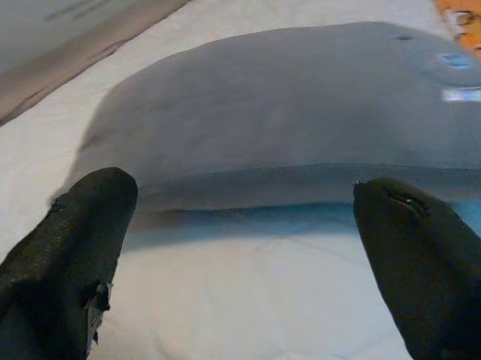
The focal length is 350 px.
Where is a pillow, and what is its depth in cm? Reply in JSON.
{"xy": [283, 116], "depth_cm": 27.1}
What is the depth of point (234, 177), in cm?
28.1
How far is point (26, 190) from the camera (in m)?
0.470
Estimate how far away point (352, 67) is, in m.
0.278
